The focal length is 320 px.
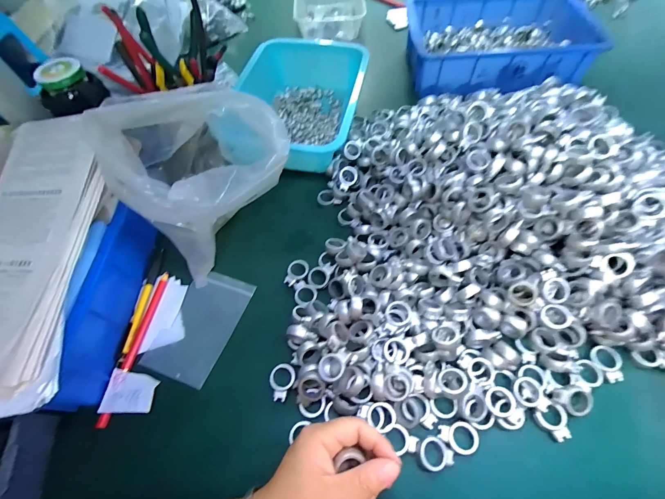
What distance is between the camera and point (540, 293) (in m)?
0.319

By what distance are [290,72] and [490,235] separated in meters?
0.472

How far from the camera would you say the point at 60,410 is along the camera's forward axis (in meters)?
0.313

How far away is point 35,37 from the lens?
5.369 feet

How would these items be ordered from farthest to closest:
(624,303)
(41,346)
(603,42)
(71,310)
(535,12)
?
(535,12) → (603,42) → (624,303) → (71,310) → (41,346)

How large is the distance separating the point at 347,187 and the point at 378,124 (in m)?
0.111

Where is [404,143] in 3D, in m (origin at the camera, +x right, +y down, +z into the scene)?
(0.097, -0.143, 0.427)

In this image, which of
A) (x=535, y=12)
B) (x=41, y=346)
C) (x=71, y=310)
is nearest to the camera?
(x=41, y=346)

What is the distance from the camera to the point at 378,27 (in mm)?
682

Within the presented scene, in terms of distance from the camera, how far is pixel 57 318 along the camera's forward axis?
0.902ft

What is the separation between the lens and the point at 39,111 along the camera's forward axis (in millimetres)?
388

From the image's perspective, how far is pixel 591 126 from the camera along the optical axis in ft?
1.133

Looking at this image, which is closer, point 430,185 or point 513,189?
point 513,189

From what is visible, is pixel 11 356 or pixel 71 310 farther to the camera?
pixel 71 310

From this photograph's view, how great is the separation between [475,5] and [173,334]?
0.748 m

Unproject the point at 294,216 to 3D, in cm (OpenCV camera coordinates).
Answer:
(-5.5, -4.7, 45.8)

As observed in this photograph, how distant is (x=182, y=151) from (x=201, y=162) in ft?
0.110

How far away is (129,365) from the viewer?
0.350 m

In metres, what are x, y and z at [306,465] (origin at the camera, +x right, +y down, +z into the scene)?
(-0.019, 0.163, 0.239)

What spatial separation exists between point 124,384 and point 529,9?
872 mm

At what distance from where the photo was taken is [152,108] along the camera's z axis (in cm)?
30.5

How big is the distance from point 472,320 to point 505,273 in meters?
0.065

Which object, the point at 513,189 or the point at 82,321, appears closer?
the point at 82,321
